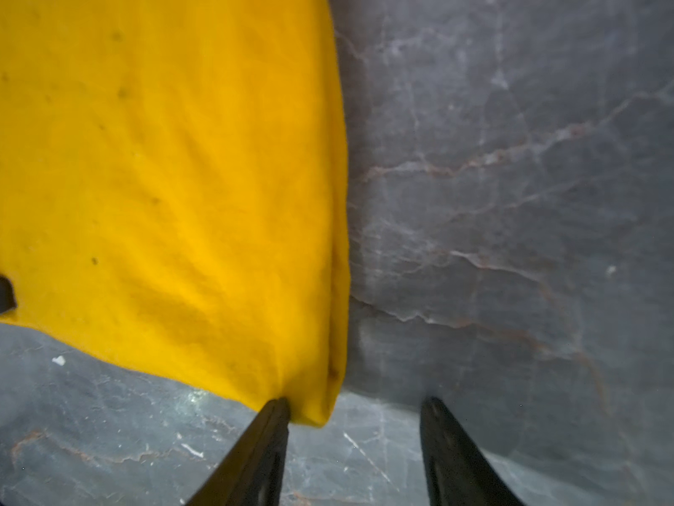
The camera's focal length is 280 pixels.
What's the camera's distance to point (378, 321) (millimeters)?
approximately 94 millimeters
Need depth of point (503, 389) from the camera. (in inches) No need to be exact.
approximately 3 inches
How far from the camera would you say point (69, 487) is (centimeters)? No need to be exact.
approximately 21 centimeters
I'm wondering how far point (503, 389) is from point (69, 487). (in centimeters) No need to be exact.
approximately 30 centimeters
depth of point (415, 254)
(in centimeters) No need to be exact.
approximately 8 centimeters
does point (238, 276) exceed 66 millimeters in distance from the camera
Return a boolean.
true
